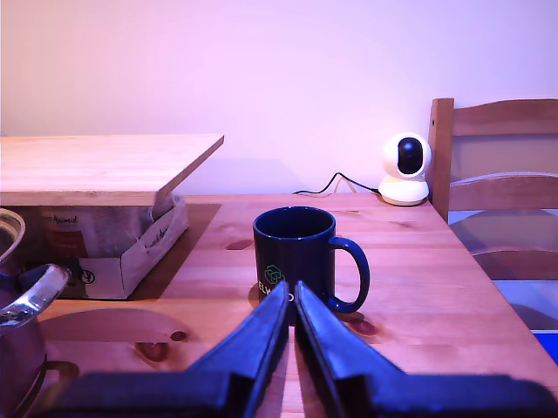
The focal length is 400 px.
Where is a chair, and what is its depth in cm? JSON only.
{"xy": [499, 193], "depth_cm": 72.1}
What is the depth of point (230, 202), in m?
0.724
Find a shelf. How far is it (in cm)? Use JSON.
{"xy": [97, 166], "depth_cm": 45.4}
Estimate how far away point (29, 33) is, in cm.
66.6
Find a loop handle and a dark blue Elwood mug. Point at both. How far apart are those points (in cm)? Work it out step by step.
Loop handle: at (30, 297), depth ≈ 26.3 cm
Dark blue Elwood mug: at (301, 252), depth ≈ 35.3 cm
Gap across the image ≈ 18.3 cm
Depth gap = 35.3 - 26.3 = 9.0 cm
Total distance = sqrt(gap across the image^2 + depth gap^2) = sqrt(18.3^2 + 9.0^2) = 20.4 cm
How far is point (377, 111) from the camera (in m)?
0.704
